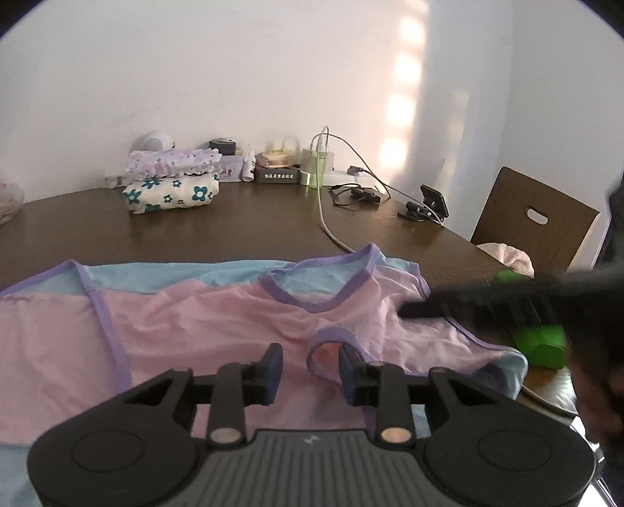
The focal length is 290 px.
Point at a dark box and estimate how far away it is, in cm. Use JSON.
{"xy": [279, 176], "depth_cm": 65.8}
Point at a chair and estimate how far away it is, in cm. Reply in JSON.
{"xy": [534, 222], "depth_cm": 68.8}
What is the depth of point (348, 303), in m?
0.238
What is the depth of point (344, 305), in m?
0.237
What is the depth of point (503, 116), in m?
0.925
